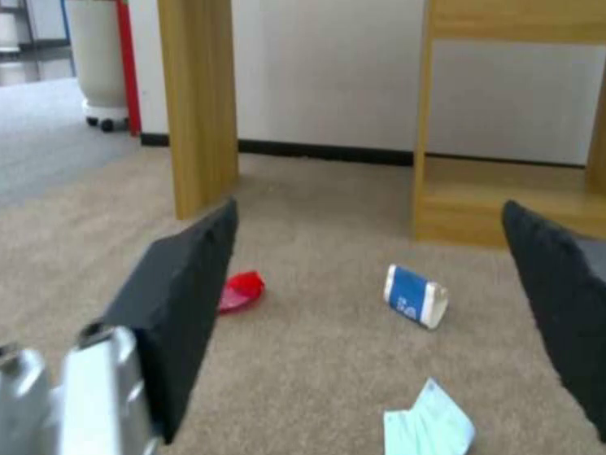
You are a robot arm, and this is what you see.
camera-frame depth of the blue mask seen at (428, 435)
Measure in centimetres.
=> Around 52.4 cm.
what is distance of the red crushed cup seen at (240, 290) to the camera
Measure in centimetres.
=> Depth: 78.4 cm.
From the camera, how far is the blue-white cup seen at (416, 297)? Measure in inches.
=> Depth: 29.7 in.
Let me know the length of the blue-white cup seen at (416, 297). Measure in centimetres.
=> Probably 12.6 cm.
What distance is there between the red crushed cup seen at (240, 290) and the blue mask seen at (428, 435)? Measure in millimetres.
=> Somewhere around 426 mm.
